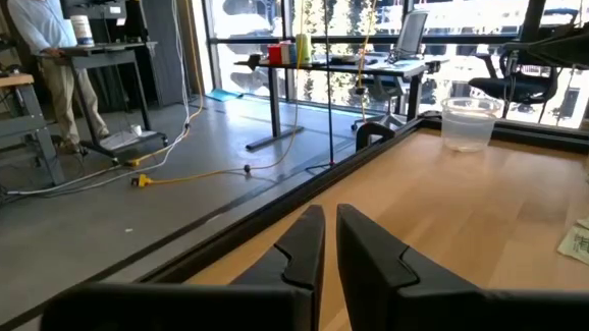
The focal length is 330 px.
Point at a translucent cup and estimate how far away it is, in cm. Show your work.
Pixel: (469, 117)
Opposite edges: (472, 98), (472, 151)
Size in pixels = 151 - 98 = 53 px
True size ≈ 10.3 cm
Depth = focal length * true size / size in pixels = 330 * 10.3 / 53 = 64.1 cm
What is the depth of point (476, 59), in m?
2.68
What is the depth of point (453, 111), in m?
0.61
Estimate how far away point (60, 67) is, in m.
2.57
